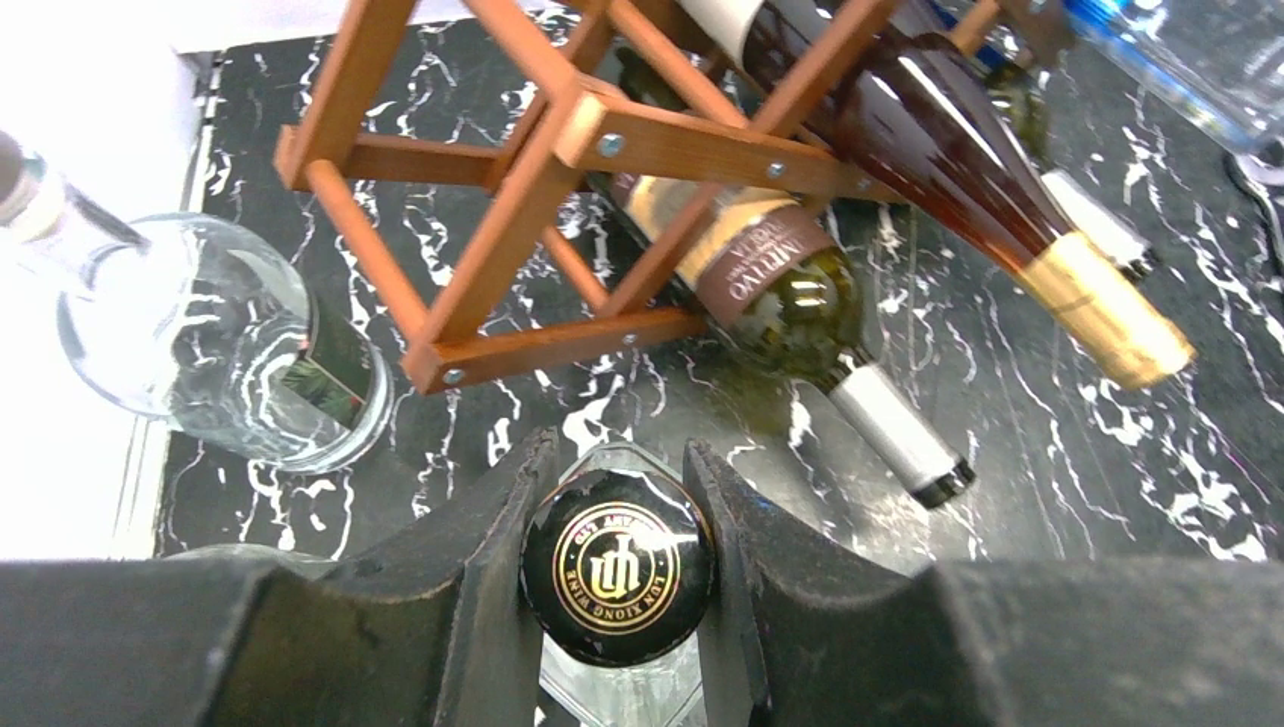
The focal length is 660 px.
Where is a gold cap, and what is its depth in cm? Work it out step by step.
Position in the image: (1139, 347)
Opposite edges: (1048, 250), (1165, 377)
Size in pixels = sqrt((1165 - 1048)^2 + (377 - 250)^2) = 173 px
Real size ≈ 6.3 cm
Distance from the camera = focal length * real size / size in pixels = 660 * 6.3 / 173 = 24.0 cm
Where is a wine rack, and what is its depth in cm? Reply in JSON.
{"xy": [582, 132], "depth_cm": 17.9}
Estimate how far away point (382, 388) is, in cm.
38.1
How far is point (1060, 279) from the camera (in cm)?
25.4
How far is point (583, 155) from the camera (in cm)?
18.3
